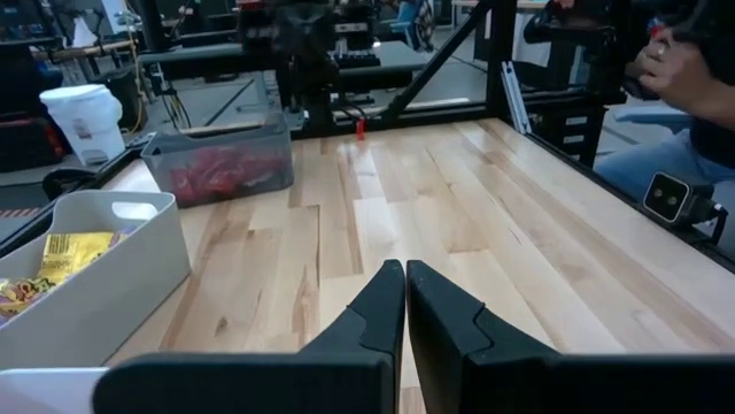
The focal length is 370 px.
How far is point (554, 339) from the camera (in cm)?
27.7
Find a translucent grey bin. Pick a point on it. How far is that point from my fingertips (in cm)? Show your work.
Where the fingertips would meet: pixel (405, 275), depth ~ 11.0 cm
Translucent grey bin: pixel (227, 166), depth ~ 50.1 cm
Forward = object depth - fingertip depth = 50.1 - 11.0 = 39.1 cm
Right of the fingertips ~ -20.3 cm
Down from the fingertips ~ -7.9 cm
Straight-line distance = sqrt(forward**2 + right**2 + down**2) = sqrt(39.1**2 + (-20.3)**2 + (-7.9)**2) = 44.8 cm
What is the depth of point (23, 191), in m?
2.831
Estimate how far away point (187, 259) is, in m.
0.379
